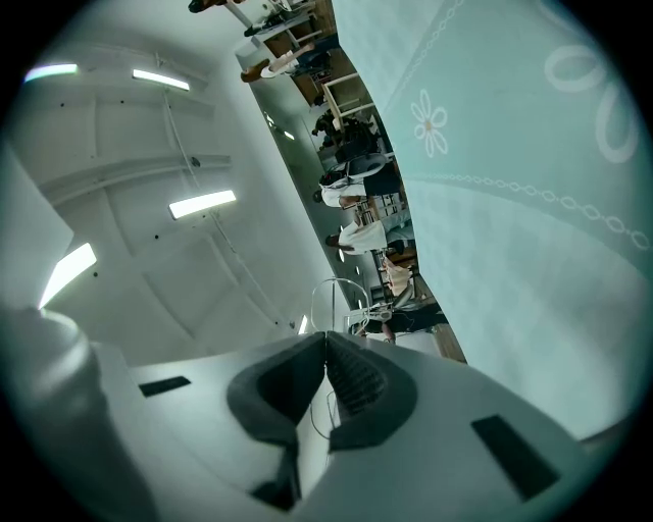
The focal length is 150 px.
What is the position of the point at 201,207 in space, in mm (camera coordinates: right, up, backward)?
(-1648, 688, -1668)

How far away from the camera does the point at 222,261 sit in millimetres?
2825

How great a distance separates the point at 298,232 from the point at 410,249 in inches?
101.95

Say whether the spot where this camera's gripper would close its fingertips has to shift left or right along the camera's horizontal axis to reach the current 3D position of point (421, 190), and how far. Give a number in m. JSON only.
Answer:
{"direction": "right", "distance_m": 0.311}

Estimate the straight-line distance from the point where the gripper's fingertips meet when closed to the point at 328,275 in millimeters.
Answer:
4077

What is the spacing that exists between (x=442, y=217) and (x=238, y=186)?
13.529ft

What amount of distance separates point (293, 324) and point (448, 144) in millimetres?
3233

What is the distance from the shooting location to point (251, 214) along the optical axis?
139.93 inches

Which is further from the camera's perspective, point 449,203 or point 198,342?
point 198,342

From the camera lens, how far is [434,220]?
409mm

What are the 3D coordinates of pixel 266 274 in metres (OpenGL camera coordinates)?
(-1.533, -0.402, -3.854)

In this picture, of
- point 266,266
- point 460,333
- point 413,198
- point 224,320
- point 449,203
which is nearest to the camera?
point 449,203

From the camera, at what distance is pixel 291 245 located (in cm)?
385.6

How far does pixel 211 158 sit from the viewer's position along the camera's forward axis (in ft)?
8.154

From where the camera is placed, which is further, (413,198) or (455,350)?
(455,350)

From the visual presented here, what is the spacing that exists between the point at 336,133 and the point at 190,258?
366.4 cm

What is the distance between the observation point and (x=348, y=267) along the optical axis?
19.734 ft

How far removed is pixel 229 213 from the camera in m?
3.083

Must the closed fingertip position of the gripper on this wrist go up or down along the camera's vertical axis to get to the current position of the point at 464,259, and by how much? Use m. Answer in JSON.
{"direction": "up", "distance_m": 0.053}

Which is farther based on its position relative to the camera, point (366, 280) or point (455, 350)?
point (366, 280)

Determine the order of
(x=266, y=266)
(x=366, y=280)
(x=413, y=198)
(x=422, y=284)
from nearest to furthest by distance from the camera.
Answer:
1. (x=413, y=198)
2. (x=422, y=284)
3. (x=266, y=266)
4. (x=366, y=280)

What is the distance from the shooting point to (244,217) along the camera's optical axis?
3515 mm

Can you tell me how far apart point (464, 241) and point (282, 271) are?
4.293 metres

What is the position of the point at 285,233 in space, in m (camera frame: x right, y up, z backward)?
(-1.008, 0.628, -3.727)

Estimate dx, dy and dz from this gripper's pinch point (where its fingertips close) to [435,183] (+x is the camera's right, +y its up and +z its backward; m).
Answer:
(0.287, 0.249, -0.218)

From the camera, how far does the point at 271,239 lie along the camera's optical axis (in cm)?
382.7

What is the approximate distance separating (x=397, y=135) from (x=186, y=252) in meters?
3.178
